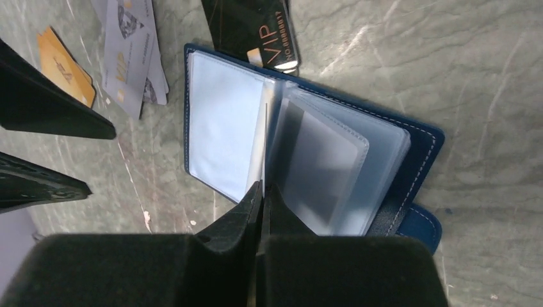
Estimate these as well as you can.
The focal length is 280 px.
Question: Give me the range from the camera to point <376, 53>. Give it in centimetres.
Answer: roughly 12.6cm

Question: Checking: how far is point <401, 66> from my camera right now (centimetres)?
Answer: roughly 12.2cm

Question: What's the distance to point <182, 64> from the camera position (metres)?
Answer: roughly 0.195m

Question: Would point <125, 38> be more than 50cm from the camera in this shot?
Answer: nope

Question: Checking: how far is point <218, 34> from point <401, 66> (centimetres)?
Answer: roughly 10.7cm

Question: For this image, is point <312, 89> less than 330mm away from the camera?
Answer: yep

